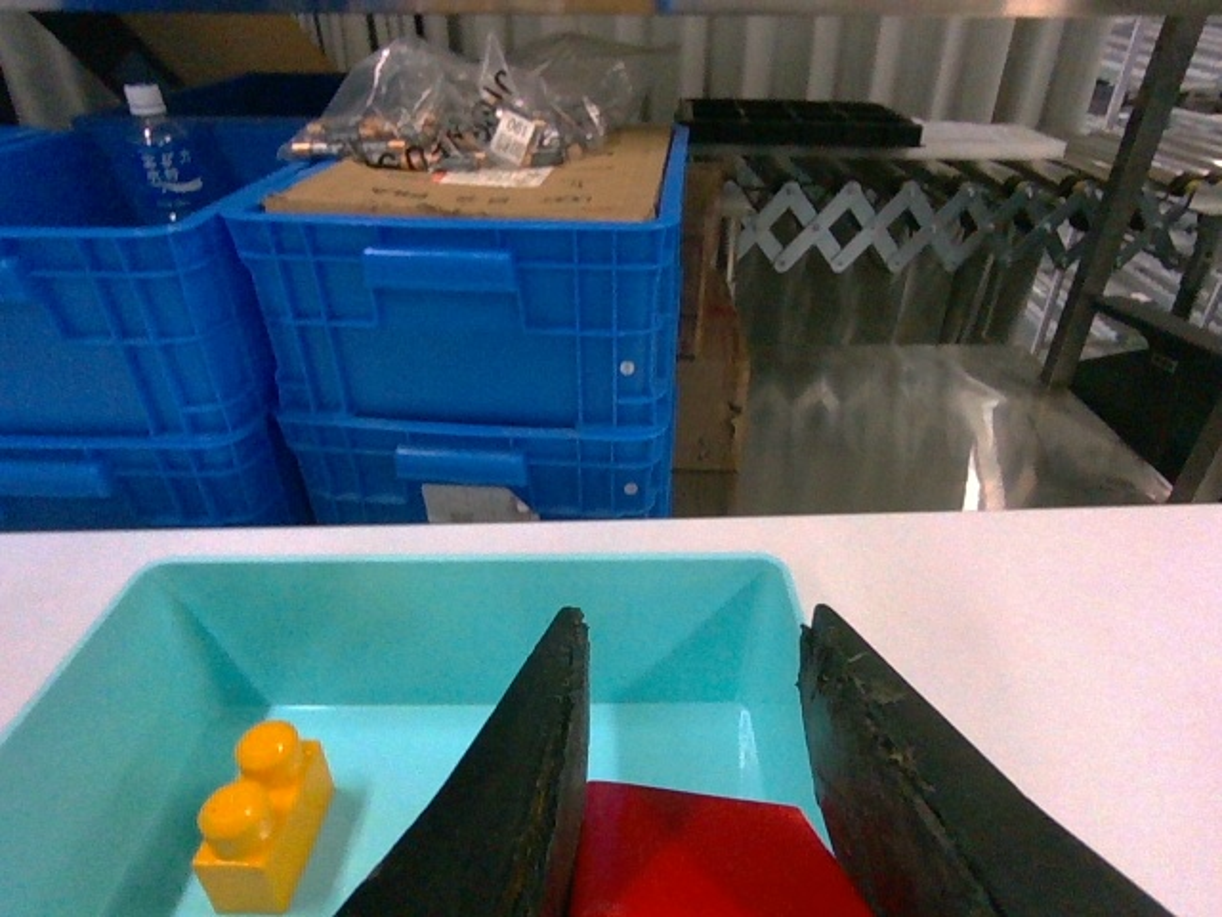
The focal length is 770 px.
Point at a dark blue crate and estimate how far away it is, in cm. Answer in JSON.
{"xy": [367, 469], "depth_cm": 63.0}
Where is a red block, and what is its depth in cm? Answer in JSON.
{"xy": [663, 851], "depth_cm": 7.8}
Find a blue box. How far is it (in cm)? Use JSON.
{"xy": [201, 648], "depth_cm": 39.1}
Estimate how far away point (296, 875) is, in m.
0.333
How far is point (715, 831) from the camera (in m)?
0.081
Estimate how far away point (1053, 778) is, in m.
0.398
